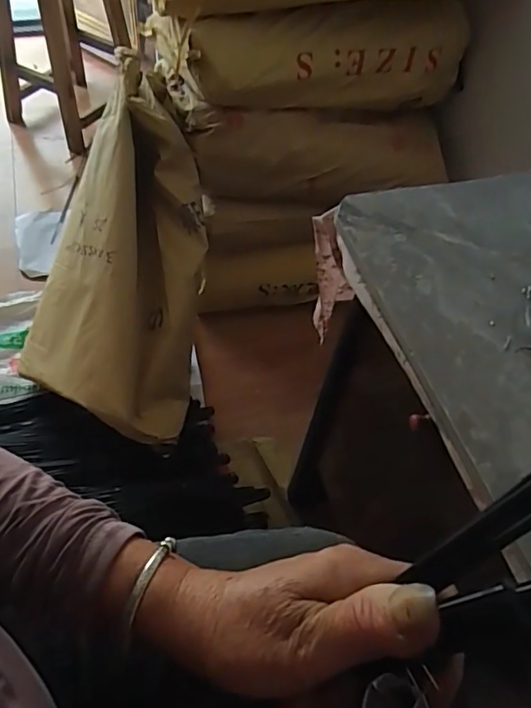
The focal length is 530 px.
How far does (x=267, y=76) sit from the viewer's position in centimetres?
104.6

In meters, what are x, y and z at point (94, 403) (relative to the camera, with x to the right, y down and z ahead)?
(-0.331, 0.096, 1.004)

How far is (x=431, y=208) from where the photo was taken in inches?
20.75

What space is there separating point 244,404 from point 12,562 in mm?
1059

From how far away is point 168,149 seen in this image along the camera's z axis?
1.151 metres

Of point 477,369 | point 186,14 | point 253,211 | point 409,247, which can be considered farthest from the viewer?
point 253,211

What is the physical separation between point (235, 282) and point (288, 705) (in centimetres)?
123.6

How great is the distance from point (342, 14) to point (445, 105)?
1.395ft

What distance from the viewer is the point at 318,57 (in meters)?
1.128

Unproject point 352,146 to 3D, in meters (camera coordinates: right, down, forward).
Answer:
(0.189, -0.459, 1.202)

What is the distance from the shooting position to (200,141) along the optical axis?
1.153 m

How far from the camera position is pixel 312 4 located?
105.4cm

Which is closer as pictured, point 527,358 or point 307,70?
point 527,358

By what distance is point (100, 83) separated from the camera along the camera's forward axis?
2489 millimetres

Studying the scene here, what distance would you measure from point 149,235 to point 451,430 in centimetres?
92.2

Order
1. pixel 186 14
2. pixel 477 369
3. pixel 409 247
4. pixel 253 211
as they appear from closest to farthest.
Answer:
pixel 477 369 < pixel 409 247 < pixel 186 14 < pixel 253 211

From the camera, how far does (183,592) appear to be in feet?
0.778

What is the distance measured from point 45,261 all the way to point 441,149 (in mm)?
1152

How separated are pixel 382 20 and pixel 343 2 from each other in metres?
0.095

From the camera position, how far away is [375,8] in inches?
42.79

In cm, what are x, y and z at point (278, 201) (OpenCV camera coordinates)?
(2.8, -36.1, 127.3)

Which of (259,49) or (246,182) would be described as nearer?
(259,49)
